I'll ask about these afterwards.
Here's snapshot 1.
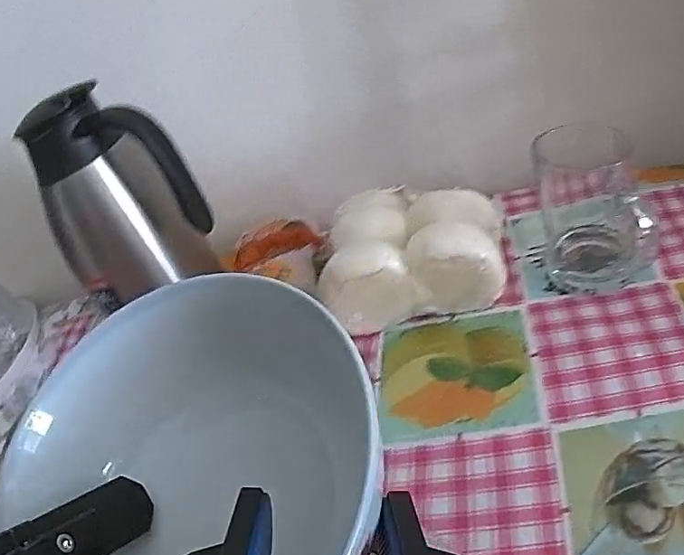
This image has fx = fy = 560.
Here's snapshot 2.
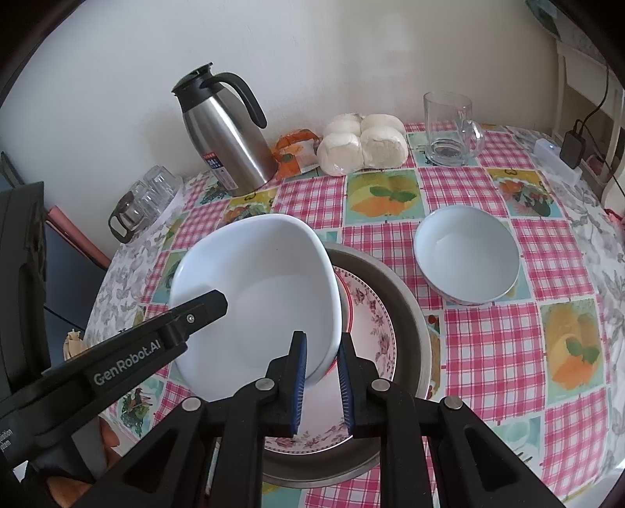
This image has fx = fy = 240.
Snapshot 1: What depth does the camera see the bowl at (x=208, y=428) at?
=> That's 16.2 cm.
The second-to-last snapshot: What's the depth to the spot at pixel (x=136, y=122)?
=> Around 39.9 cm.
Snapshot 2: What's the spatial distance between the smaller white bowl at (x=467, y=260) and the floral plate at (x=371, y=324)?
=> It comes to 12.7 cm.
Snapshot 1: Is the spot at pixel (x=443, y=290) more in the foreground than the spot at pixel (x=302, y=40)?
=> Yes
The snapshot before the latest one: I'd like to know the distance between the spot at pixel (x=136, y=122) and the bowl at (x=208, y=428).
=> I get 31.4 cm.
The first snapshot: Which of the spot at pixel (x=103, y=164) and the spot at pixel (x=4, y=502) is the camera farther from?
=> The spot at pixel (x=103, y=164) is further away.
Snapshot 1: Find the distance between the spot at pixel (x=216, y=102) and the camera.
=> Its depth is about 57.4 cm.
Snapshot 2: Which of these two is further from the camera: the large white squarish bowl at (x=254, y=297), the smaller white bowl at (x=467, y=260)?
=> That would be the smaller white bowl.
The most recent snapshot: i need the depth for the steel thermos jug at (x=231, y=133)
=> Somewhere near 35.1 cm.
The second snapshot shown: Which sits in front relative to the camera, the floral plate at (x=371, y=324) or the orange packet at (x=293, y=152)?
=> The floral plate is nearer.
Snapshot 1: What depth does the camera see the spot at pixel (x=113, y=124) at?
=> The depth is 40.5 cm.
